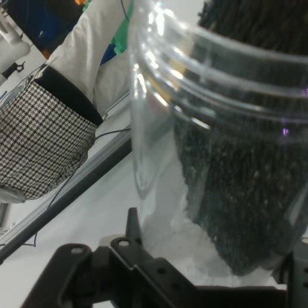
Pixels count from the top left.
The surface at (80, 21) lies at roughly six feet from the camera.
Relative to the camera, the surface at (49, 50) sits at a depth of nine feet.
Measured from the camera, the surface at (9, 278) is six feet away.
